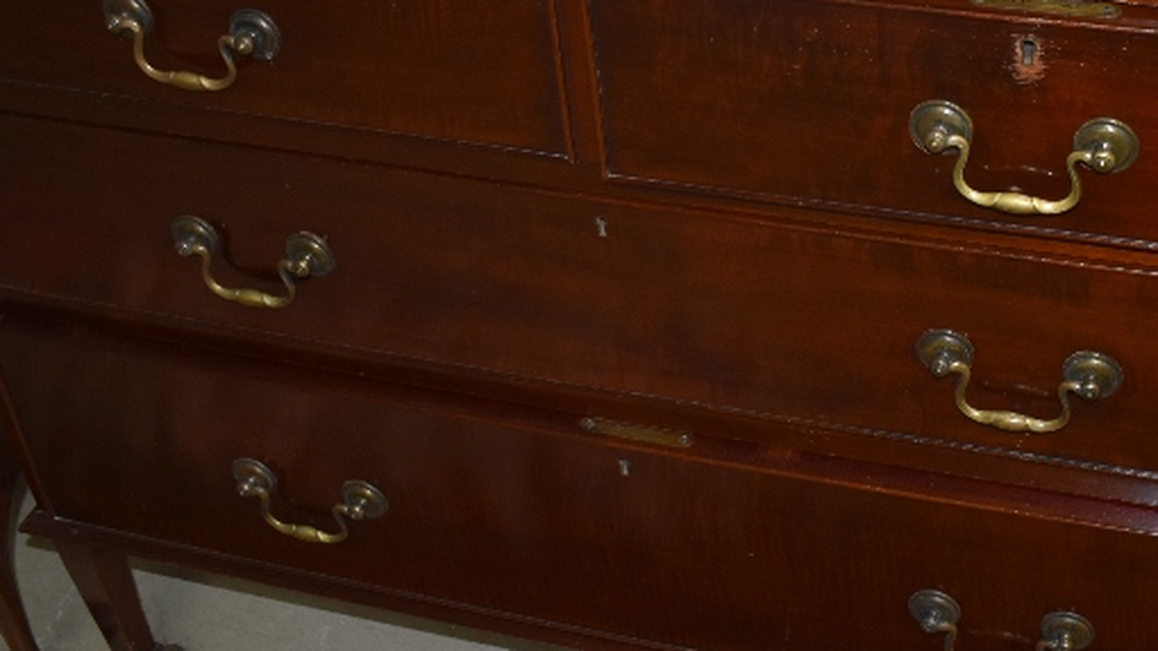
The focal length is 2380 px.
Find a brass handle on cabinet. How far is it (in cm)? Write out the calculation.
Location: (1086, 153)
Edge pixels: (909, 137), (1134, 162)
Apparent size = √((1134 − 909)² + (162 − 137)²) = 226 px
Physical size ≈ 13.2 cm
Depth = focal length × physical size / apparent size = 2380 × 13.2 / 226 = 139.0 cm
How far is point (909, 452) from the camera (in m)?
1.560
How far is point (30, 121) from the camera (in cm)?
160.1
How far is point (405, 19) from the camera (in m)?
1.457
